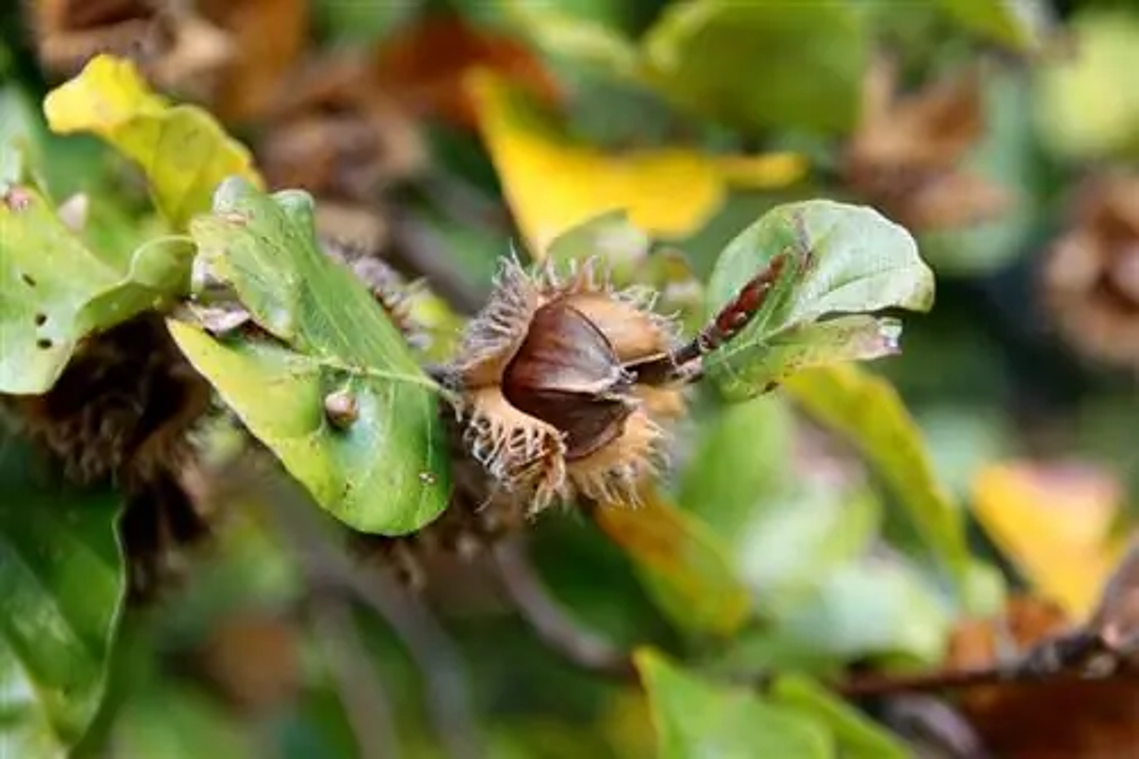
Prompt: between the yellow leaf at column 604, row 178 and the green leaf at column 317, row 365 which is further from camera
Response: The yellow leaf.

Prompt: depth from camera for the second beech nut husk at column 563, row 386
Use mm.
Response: Roughly 278mm.

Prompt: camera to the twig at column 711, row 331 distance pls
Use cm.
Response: Roughly 27.9cm.

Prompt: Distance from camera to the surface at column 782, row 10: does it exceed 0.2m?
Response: Yes.

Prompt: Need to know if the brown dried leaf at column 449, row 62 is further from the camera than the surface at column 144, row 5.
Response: Yes.

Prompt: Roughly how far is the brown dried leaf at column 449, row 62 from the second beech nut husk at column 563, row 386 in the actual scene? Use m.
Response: Roughly 0.145m.

